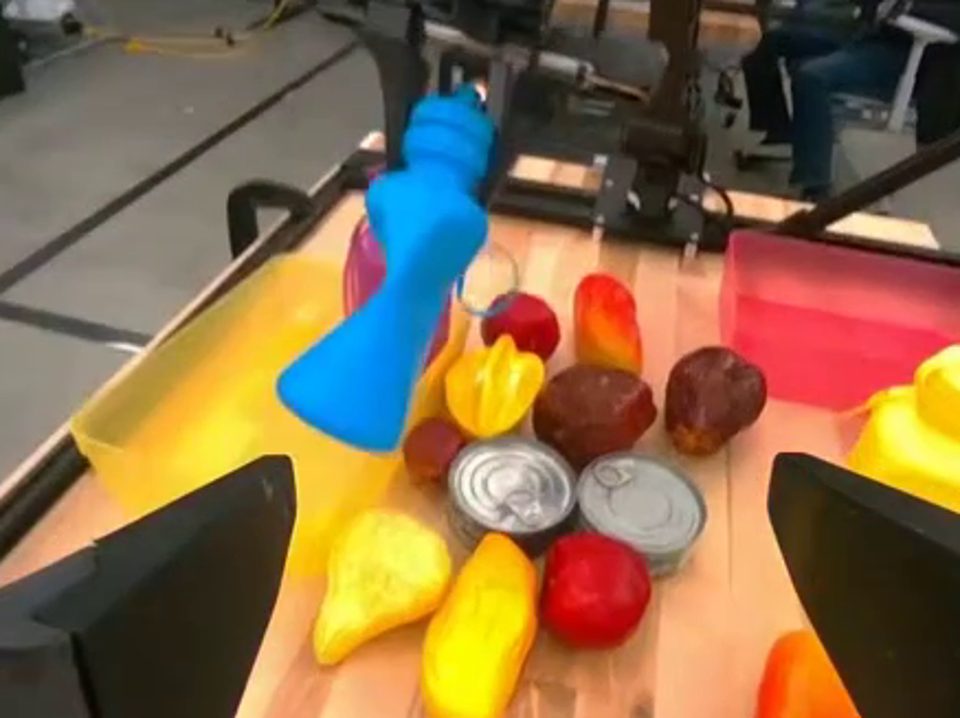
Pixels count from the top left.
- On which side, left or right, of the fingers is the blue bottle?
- left
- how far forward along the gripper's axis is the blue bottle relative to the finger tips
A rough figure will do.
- 22 cm
